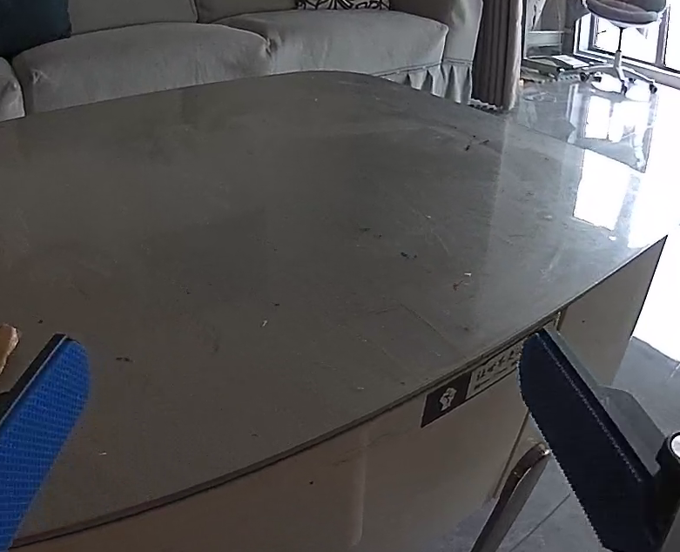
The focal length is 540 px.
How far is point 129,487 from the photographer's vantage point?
19.9 cm

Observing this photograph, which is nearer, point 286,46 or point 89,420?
point 89,420

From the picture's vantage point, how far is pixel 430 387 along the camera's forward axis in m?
0.264

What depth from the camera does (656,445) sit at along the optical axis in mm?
77

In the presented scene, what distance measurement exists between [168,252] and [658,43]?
3.793 m

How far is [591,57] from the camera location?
3.088 meters

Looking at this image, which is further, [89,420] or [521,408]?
[521,408]

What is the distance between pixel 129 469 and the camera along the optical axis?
208 millimetres

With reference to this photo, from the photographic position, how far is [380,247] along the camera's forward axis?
37.1cm

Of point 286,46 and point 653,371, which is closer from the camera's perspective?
point 653,371

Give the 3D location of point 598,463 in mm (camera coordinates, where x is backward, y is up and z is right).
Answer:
(-82, -34, 45)

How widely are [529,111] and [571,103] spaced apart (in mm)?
389

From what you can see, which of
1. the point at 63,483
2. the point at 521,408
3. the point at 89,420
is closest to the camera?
the point at 63,483

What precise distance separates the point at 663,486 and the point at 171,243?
0.349 meters

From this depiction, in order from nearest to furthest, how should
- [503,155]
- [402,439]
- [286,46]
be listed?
[402,439] < [503,155] < [286,46]

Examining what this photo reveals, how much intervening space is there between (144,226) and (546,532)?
57.0 centimetres

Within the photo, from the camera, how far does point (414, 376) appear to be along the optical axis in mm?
265

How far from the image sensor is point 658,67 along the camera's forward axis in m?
3.000

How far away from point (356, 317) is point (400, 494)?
12.0cm

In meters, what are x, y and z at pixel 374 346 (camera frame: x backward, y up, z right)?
(-0.285, -0.038, 0.019)

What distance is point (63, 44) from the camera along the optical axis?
127.8cm

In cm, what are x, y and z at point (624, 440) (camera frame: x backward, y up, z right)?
(-7.8, -2.9, 4.7)

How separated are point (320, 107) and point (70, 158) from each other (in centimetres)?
32.2
